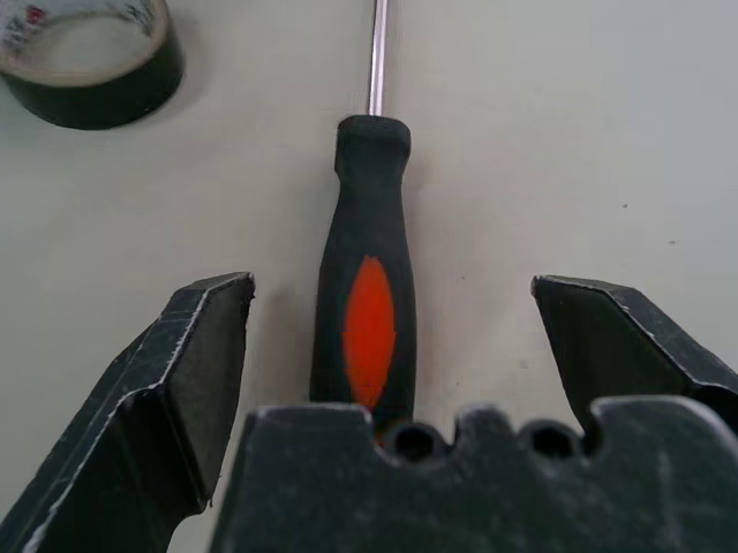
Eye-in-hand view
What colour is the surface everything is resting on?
The surface is a pale greyish white.
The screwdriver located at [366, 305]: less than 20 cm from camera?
Yep.
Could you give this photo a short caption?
Gripper poised over a screwdriver
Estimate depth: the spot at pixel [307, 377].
Approximately 11.2 cm.
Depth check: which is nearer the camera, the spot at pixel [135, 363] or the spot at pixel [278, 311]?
That's the spot at pixel [135, 363].
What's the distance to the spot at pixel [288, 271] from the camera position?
It's about 12.0 cm away.
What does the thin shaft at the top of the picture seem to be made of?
It looks like shiny metal.
